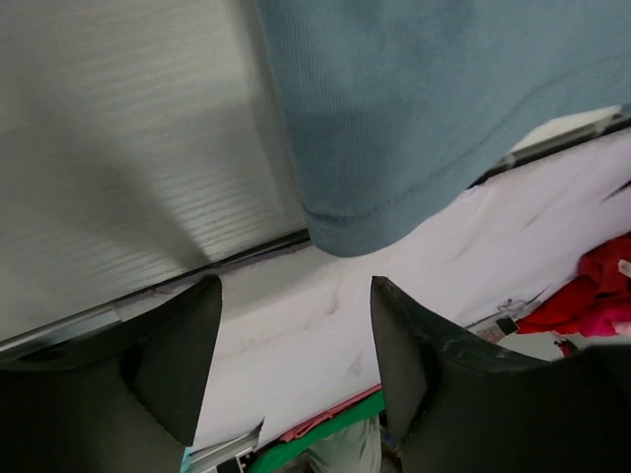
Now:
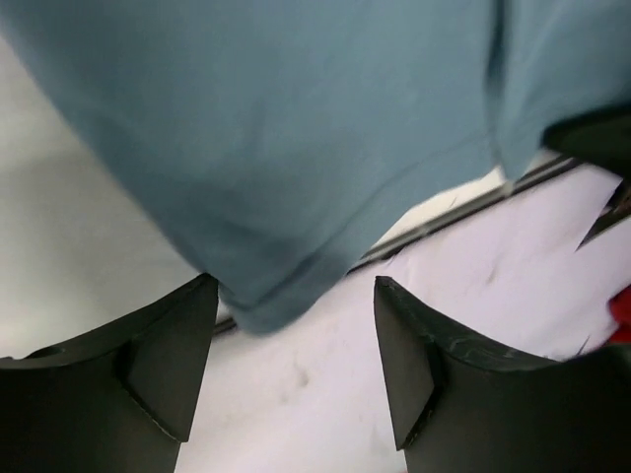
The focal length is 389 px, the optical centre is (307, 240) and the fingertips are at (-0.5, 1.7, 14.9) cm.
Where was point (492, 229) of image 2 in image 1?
[571, 168]
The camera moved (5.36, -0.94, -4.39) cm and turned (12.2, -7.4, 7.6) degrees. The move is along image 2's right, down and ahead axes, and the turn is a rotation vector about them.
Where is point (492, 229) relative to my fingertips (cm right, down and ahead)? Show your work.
Same point in image 1: (571, 168)
Lens distortion: small
Corrected for the turn = (571, 168) rotated by (-12.2, 7.4, -7.6) degrees = (635, 208)
Disparity in x = 635 - 492 = 143 px
Pixels from centre = 635 - 307 = 328 px
Depth = (focal length * move right - pixels from centre * move ahead) / disparity = (389 * 5.36 - 328 * (-4.39)) / 143 = (2085.04 - (-1439.92)) / 143 = 3524.96 / 143 = 24.7 cm
Right of the camera = (x - centre x) * depth / focal length = (492 - 307) * 24.7 / 389 = 11.7 cm
Down from the camera = (y - centre y) * depth / focal length = (229 - 240) * 24.7 / 389 = -0.7 cm
From the fingertips = (right, down, depth) - fingertips = (11.7, -0.7, 24.7) - (-0.5, 1.7, 14.9) = (12.2, -2.4, 9.8) cm
Would the fingertips close on that exact spot? no
